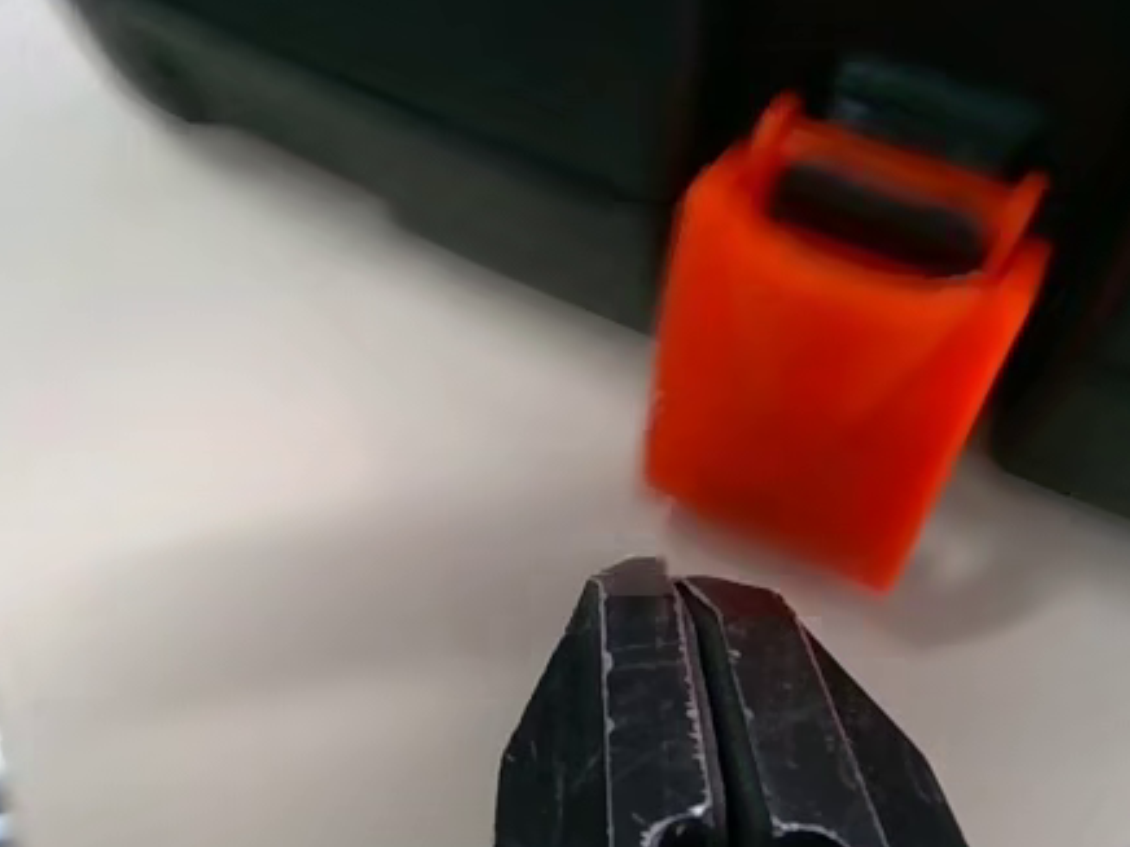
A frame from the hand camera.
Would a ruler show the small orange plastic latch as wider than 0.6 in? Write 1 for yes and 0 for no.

1

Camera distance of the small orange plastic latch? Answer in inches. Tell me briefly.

3.1 in or so.

